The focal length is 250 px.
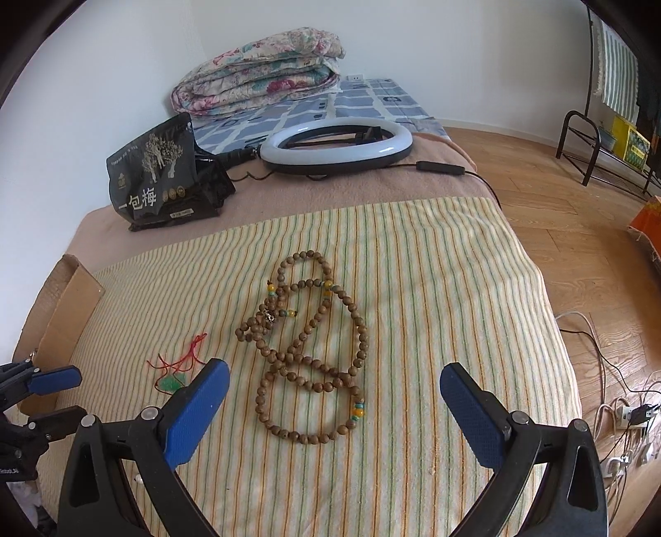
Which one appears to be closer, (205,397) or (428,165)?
(205,397)

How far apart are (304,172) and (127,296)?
0.285m

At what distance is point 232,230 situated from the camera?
0.904 feet

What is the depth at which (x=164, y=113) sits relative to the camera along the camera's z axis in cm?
73.7

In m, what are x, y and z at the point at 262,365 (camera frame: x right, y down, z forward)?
(-0.052, 0.058, 0.175)

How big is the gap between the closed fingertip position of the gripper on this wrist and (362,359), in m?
0.042

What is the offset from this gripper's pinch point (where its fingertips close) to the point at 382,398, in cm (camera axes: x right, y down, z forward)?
(3.1, 3.5, 2.1)

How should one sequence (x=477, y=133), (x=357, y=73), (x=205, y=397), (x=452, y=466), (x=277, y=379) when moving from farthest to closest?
(x=477, y=133)
(x=357, y=73)
(x=277, y=379)
(x=452, y=466)
(x=205, y=397)

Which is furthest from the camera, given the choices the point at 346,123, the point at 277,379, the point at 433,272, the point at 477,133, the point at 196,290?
the point at 477,133

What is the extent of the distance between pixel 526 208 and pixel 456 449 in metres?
0.970

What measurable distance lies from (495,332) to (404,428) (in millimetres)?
97

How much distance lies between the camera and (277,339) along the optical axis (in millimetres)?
187

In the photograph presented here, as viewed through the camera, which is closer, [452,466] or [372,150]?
[452,466]

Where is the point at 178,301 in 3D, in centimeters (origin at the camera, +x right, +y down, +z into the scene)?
(-15.7, 1.4, 22.4)

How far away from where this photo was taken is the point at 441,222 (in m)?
0.233

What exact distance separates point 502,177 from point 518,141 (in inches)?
27.24

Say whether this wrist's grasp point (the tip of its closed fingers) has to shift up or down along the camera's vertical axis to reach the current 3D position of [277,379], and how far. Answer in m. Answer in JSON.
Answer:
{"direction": "down", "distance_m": 0.028}

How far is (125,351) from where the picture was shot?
0.197m

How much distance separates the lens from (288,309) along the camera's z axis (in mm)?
202

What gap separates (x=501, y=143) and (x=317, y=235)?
151.0cm

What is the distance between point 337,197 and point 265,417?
0.244 meters

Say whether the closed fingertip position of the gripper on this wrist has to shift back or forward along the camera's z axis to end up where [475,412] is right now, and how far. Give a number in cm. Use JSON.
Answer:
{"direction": "back", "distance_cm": 5.5}

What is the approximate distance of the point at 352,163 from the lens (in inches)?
11.65

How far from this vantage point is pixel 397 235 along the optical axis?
0.226 m

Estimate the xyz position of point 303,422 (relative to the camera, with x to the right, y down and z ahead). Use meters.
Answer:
(-0.019, 0.087, 0.147)

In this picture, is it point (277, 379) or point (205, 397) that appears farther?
point (277, 379)

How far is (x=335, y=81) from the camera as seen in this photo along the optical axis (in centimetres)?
75.9
